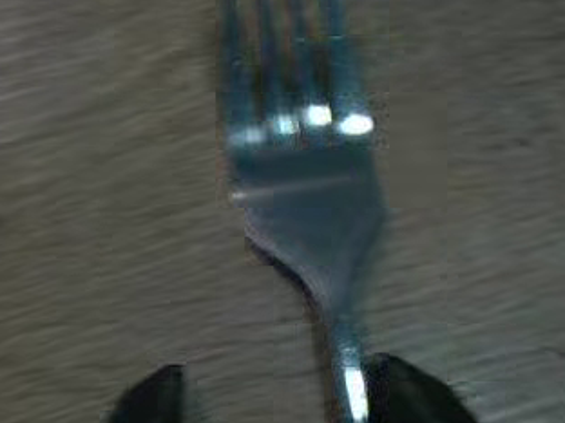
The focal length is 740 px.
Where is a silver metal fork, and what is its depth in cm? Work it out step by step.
Pixel: (297, 114)
Edge pixels: (232, 199), (378, 181)
Apparent span = √((378 − 232)² + (199 − 181)²) = 147 px
Real span ≈ 2.3 cm
Depth = focal length × real span ÷ apparent span = 740 × 2.3 ÷ 147 = 11.6 cm
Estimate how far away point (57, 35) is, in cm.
12.5
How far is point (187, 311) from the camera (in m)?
0.113
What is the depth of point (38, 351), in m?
0.112
